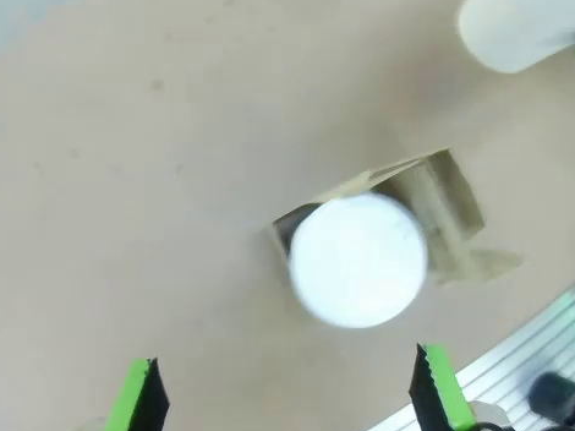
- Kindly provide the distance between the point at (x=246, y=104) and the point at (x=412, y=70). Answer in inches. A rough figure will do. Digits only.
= 8
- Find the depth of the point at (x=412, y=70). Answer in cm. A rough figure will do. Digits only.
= 48
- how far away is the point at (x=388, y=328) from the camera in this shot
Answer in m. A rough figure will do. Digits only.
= 0.46
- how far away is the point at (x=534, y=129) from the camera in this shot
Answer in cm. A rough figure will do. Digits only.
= 49
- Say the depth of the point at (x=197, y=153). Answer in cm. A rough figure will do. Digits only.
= 45
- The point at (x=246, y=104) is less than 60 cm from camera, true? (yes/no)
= Yes
